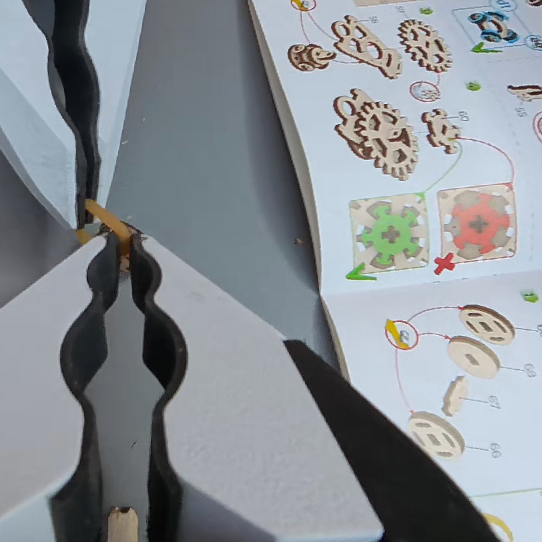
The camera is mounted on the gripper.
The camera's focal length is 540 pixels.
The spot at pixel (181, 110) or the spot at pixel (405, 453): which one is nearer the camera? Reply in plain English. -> In the depth comparison of the spot at pixel (181, 110) and the spot at pixel (405, 453), the closer one is the spot at pixel (405, 453).
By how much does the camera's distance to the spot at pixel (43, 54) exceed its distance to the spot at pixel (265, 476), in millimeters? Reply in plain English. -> The depth gap between the spot at pixel (265, 476) and the farther spot at pixel (43, 54) is 51 millimetres.
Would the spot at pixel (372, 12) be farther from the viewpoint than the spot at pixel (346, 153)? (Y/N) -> Y.
